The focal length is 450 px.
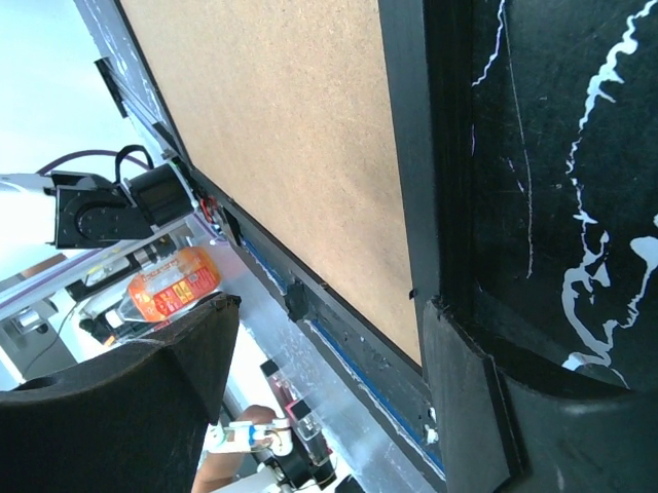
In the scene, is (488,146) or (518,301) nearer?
(488,146)

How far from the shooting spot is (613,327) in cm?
11.1

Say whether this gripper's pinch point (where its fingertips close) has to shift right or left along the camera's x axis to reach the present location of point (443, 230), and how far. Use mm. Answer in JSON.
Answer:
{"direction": "right", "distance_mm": 35}

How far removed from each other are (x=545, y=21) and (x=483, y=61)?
0.019 meters

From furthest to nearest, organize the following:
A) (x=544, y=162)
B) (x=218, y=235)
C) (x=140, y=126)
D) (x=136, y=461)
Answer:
(x=140, y=126)
(x=218, y=235)
(x=544, y=162)
(x=136, y=461)

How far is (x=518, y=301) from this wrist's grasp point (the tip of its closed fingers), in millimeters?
62

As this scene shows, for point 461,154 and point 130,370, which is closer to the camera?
point 130,370

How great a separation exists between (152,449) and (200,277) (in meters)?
0.767

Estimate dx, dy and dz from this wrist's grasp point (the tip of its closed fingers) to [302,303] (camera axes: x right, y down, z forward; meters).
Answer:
(-0.021, 0.029, 0.226)

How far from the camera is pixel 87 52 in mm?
658

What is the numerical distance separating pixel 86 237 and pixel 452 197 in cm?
42.8

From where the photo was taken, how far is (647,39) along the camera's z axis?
73 millimetres

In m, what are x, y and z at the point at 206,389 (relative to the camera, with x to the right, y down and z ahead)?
(-0.032, 0.037, 0.116)

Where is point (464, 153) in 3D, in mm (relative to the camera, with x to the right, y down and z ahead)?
(37, -25, 120)

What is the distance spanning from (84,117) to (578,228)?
767mm

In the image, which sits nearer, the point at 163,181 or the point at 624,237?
the point at 624,237

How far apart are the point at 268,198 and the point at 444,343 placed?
186 millimetres

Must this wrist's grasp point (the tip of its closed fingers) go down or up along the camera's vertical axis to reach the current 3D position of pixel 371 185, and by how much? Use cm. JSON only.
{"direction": "up", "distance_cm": 4.1}

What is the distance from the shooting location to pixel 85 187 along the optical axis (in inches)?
17.49

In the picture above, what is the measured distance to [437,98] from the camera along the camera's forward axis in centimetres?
10.6

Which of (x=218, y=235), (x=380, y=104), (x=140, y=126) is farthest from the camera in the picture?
(x=140, y=126)

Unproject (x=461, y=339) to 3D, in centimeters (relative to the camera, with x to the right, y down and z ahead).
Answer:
(2.9, 2.1, 9.8)

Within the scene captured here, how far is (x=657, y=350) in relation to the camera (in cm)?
10.3

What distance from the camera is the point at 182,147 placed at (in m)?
0.429

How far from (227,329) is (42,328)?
103.9 cm

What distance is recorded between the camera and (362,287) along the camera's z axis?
0.222 meters

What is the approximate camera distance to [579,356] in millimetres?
127
